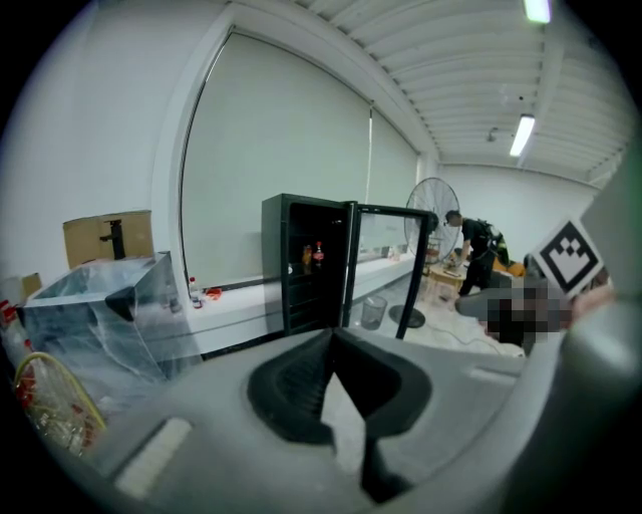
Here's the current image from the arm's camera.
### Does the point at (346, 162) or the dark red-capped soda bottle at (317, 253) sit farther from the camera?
The point at (346, 162).

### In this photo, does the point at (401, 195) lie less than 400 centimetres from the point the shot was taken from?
Yes.

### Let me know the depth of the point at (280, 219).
Around 59 centimetres.

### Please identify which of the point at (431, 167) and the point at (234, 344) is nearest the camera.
The point at (234, 344).

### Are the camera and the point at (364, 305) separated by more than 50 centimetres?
Yes.

